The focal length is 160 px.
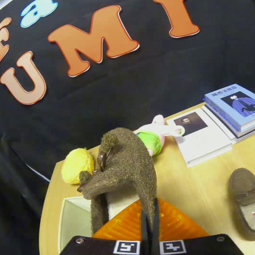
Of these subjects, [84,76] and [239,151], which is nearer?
[239,151]

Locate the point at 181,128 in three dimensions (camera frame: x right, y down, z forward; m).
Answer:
(0.166, 0.002, 0.463)

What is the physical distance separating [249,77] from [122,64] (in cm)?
71.3

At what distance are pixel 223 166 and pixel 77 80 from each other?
730 millimetres

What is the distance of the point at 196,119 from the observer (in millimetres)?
562

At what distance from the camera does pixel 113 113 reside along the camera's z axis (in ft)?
2.627

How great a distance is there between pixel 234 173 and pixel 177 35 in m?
0.685

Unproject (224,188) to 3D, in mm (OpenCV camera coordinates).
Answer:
(248, 184, 324)

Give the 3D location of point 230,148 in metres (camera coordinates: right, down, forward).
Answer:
(0.323, 0.074, 0.415)

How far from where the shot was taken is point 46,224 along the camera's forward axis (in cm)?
49.9

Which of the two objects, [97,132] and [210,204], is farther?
[97,132]

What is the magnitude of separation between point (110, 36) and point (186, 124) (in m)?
0.550

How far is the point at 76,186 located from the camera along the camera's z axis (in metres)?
0.641

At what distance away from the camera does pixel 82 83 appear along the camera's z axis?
0.711 m

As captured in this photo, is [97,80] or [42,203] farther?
[42,203]

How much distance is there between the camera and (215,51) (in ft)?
1.983

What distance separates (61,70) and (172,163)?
68.2cm

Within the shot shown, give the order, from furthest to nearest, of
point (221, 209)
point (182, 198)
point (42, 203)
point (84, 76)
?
point (42, 203) > point (84, 76) > point (182, 198) > point (221, 209)

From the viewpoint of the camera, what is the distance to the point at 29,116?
0.793 meters

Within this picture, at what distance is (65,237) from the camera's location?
255mm

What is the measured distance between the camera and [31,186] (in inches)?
35.65

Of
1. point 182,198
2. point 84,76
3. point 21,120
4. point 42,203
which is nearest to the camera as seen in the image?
point 182,198

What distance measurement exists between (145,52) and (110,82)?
0.228 metres
